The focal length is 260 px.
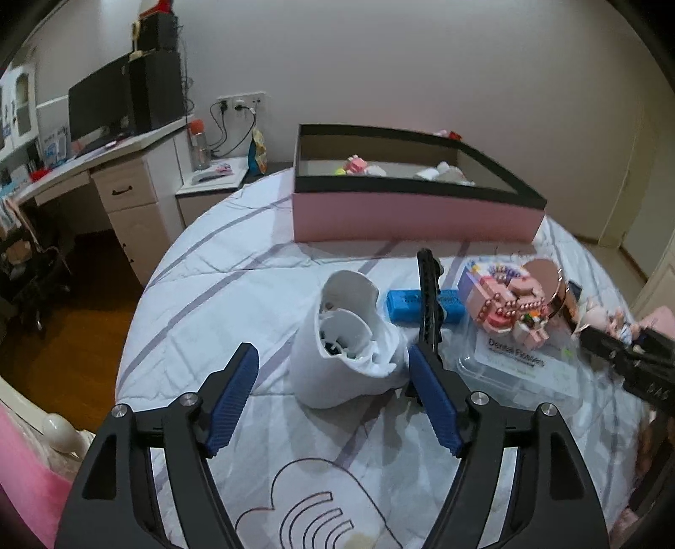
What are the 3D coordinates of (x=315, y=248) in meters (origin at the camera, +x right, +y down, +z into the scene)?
(-0.013, -0.023, 0.207)

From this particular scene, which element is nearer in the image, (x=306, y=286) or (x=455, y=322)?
(x=455, y=322)

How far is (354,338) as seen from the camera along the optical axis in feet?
0.330

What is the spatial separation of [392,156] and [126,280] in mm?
1462

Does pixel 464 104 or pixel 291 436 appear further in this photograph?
pixel 464 104

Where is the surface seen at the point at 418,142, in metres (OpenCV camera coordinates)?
(0.144, -0.223, 0.370)

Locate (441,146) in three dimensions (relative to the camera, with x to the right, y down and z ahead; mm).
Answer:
(188, -224, 374)

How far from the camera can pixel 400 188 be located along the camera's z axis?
192 millimetres

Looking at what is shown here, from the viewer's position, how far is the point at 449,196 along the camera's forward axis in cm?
19.8

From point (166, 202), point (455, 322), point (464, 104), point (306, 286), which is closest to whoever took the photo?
point (455, 322)

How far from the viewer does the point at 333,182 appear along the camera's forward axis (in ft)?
0.608

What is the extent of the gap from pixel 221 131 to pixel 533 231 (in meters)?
1.344

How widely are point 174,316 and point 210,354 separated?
42 millimetres

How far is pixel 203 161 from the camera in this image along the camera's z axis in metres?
1.063

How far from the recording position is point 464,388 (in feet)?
0.242

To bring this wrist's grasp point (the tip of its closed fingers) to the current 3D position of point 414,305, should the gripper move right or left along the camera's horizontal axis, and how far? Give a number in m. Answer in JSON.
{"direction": "right", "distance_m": 0.052}

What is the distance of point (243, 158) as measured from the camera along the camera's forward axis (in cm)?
115.1

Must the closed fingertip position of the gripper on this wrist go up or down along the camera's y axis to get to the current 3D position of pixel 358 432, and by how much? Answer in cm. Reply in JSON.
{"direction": "down", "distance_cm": 3.8}

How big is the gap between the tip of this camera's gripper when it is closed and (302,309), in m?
0.037

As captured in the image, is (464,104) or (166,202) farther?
(464,104)

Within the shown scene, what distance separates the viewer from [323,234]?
8.39 inches

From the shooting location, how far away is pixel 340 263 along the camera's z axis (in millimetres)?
196

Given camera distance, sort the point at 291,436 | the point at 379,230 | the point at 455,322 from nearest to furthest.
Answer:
the point at 291,436
the point at 455,322
the point at 379,230

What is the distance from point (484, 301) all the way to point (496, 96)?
5.297 ft

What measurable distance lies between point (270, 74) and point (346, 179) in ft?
3.881

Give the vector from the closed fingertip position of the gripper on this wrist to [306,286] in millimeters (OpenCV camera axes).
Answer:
(-16, -29, 45)

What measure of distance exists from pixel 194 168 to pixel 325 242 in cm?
119.3
